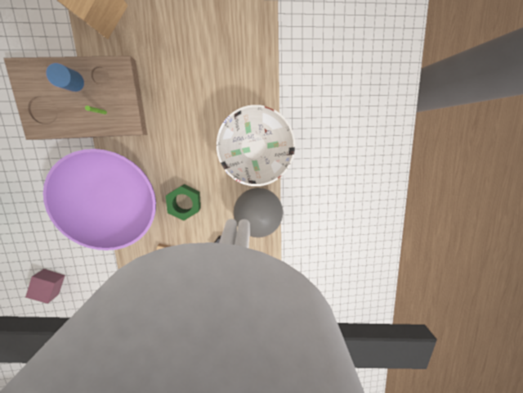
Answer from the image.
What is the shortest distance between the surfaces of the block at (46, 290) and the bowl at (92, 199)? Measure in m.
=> 0.07
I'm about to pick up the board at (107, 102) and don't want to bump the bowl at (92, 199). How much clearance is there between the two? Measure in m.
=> 0.02
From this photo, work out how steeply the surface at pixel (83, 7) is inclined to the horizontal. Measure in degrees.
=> 0
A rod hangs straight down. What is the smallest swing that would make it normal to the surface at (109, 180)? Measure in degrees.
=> 0
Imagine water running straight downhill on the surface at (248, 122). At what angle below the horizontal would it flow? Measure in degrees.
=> 56
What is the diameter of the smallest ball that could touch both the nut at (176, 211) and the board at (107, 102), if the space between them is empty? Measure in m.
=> 0.07
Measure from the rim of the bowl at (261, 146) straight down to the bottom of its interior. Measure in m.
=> 0.04
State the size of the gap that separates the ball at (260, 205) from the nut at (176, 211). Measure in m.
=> 0.04
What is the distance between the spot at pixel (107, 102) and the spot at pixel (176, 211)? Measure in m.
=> 0.14
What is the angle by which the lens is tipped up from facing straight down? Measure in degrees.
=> 14
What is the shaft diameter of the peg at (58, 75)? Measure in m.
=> 0.02
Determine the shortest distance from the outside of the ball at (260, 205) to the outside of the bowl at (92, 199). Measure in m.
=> 0.09
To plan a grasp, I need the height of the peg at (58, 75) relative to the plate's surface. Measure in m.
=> 0.02
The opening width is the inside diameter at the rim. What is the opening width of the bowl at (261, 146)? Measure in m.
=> 0.08
